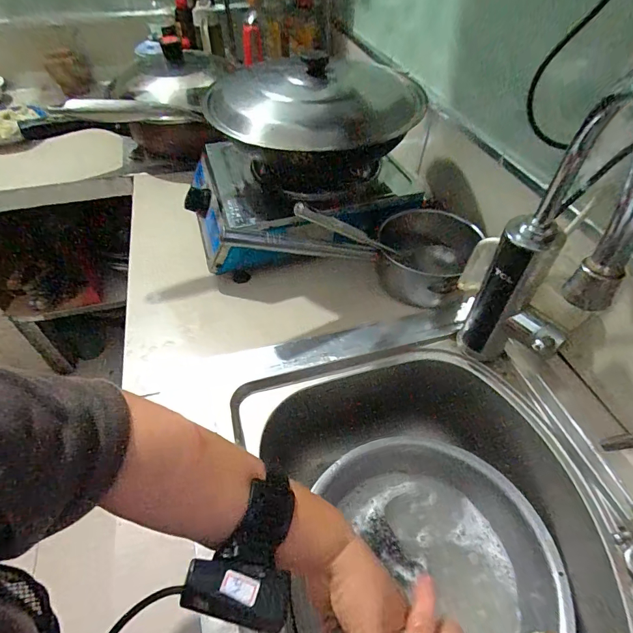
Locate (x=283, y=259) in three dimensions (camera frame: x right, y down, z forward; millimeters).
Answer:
(-53, -91, 621)

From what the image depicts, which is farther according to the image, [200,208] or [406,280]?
[200,208]

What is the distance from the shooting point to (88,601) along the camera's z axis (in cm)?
43.8

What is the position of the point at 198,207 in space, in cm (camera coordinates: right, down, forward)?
(-20.4, -19.0, 67.6)

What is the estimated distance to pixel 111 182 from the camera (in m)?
0.896

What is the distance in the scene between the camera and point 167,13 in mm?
1078

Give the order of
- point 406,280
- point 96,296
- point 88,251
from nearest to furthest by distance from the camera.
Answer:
point 406,280
point 88,251
point 96,296

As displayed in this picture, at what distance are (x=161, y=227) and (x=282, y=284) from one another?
53.6cm

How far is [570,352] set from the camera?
1.670ft

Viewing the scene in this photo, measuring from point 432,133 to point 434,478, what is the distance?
0.624 meters

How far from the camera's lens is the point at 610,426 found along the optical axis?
0.486 m

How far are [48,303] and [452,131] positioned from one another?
1151mm

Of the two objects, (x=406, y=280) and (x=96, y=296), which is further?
(x=96, y=296)

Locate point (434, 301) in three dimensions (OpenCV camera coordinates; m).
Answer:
(0.178, -0.022, 0.590)

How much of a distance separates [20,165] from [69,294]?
480mm

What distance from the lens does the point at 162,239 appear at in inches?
40.30

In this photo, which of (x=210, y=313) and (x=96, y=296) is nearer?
(x=210, y=313)

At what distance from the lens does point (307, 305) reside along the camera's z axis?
1.999ft

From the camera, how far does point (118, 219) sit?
0.983 meters

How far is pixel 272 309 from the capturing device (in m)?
0.610

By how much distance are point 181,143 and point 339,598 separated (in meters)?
0.859

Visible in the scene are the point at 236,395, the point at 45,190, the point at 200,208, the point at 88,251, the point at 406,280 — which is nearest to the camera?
the point at 236,395

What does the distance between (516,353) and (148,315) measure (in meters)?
0.535
